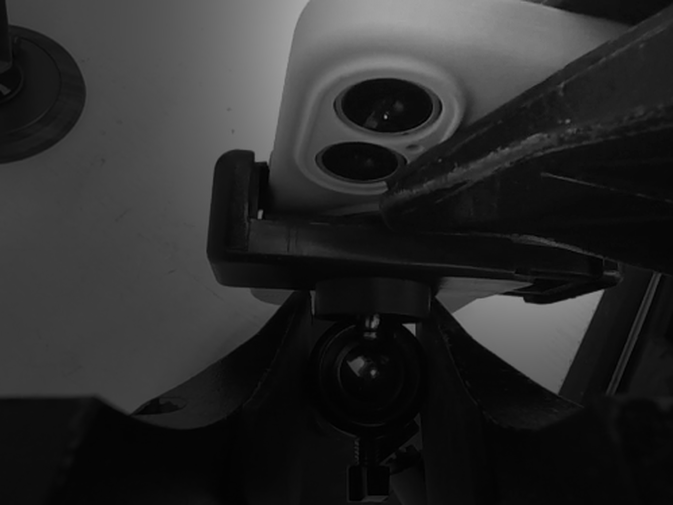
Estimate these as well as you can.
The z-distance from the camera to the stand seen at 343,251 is 10.6 cm.
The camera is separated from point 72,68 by 32.4 cm.
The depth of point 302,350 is 10.5 cm.
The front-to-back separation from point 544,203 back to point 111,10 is 27.5 cm.
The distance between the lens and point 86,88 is 32.8 cm.
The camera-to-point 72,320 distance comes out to 28.0 cm.
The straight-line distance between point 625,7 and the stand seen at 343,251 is 6.3 cm.
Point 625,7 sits 6.4 cm from the camera.
